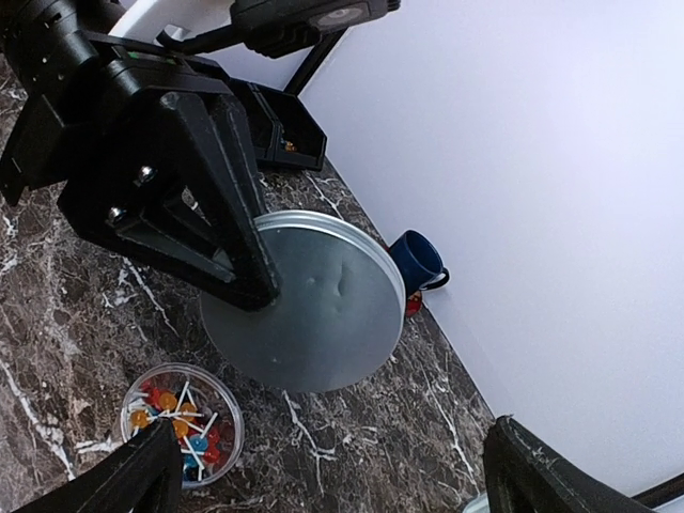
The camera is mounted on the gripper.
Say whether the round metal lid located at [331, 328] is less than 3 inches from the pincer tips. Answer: yes
